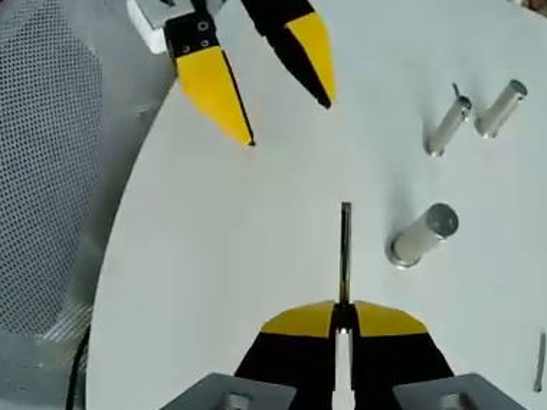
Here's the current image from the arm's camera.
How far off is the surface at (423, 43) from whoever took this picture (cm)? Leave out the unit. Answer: 29
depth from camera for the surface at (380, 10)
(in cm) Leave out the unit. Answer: 31
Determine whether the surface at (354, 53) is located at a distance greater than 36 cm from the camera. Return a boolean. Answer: False
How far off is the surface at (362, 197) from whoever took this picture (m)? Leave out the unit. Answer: 0.21
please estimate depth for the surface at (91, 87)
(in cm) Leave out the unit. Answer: 26
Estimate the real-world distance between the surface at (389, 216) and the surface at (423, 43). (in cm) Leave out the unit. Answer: 23
